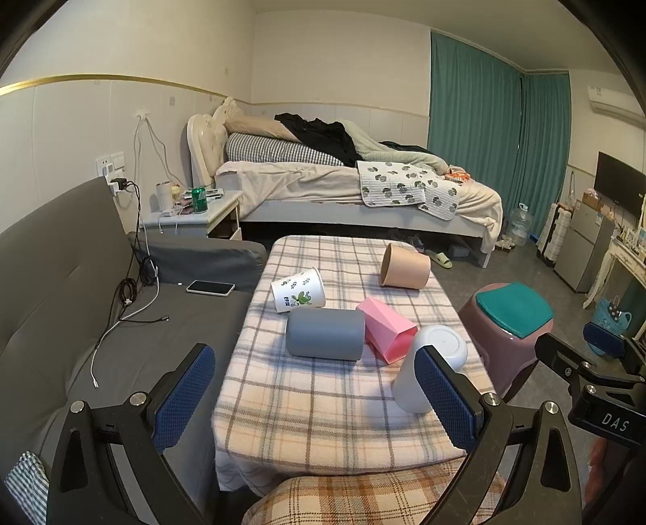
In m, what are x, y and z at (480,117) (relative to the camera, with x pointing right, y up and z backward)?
(2.133, 2.040, -2.149)

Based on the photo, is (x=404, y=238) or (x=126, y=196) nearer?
(x=126, y=196)

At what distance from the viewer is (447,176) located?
1483 millimetres

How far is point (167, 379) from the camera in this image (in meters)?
0.07

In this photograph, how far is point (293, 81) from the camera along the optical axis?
2.12 metres

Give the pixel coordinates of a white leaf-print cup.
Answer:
[297, 290]

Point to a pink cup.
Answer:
(385, 332)

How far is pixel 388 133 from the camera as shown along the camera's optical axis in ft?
7.91

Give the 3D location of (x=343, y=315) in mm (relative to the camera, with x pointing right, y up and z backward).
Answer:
(38, -50, -318)

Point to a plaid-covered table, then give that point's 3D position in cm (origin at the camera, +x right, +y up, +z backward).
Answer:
(307, 408), at (-0.8, -15.8, -27.1)

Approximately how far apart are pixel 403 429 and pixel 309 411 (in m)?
0.12

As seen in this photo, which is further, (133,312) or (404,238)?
(404,238)

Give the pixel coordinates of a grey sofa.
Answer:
(60, 283)

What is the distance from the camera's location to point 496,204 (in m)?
1.32

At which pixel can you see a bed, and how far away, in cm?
(343, 190), 138.4 cm

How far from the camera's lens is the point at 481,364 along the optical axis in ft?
1.03

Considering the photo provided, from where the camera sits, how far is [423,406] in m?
0.25

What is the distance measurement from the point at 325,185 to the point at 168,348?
1181 millimetres

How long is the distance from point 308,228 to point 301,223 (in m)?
0.05

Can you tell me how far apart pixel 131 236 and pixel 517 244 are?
323.0 centimetres

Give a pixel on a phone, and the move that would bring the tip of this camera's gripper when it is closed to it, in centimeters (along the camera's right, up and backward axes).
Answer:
[210, 288], offset (-34.7, -0.2, -65.1)

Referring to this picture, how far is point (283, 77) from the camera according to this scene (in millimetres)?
2094

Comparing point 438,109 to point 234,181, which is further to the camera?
point 438,109
